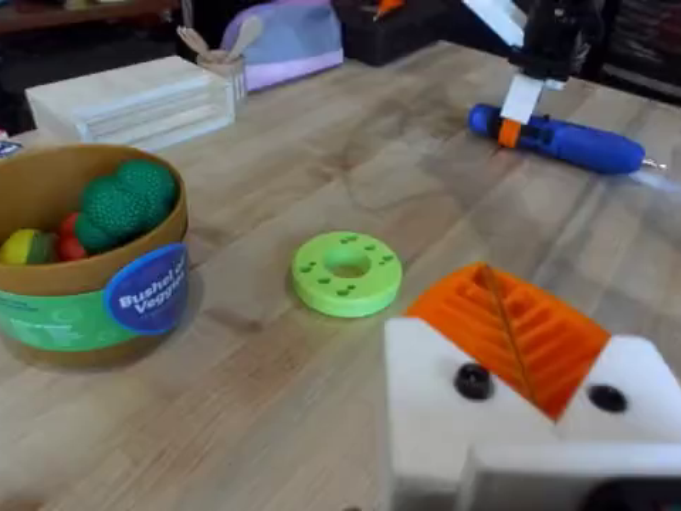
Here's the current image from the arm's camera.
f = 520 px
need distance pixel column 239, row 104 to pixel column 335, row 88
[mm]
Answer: Just about 158 millimetres.
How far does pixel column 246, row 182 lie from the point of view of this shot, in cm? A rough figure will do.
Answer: About 55 centimetres from the camera.
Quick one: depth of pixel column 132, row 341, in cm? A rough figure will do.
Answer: It's about 35 centimetres away.
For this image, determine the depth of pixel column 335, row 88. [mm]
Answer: The depth is 773 millimetres.
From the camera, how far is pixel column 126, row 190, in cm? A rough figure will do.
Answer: 33 centimetres from the camera.
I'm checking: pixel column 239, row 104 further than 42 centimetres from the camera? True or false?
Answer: true
